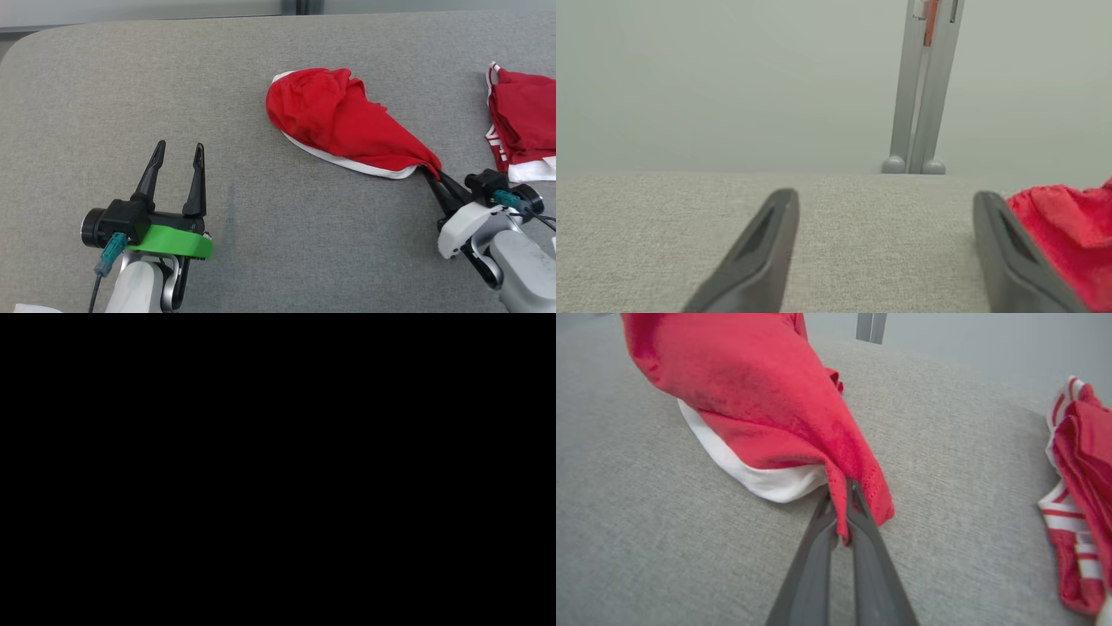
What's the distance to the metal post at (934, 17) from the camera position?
651 millimetres.
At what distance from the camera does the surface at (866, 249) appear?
307 millimetres.
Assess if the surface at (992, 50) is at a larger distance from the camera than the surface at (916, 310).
Yes.
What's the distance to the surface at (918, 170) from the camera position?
766 millimetres.
